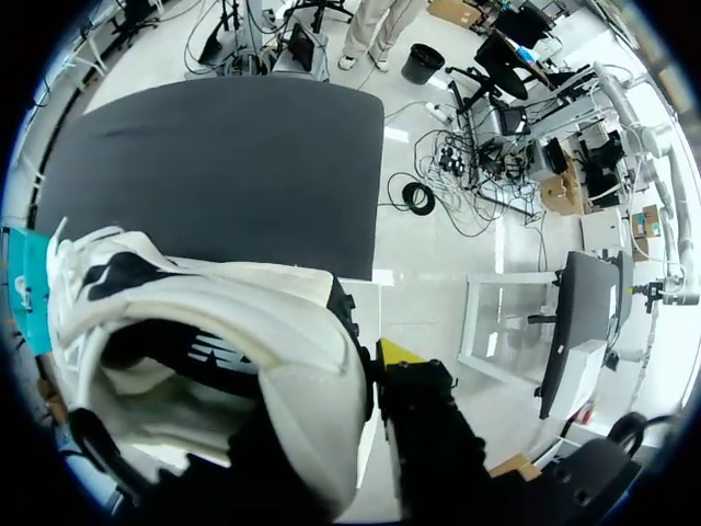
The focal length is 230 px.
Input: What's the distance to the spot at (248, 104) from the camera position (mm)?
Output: approximately 337 millimeters
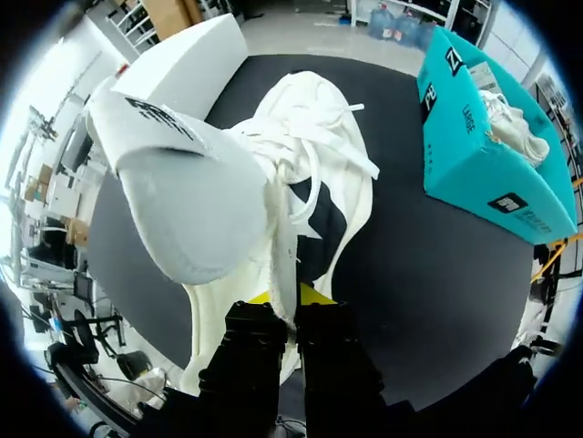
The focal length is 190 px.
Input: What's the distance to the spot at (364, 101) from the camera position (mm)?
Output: approximately 280 millimeters
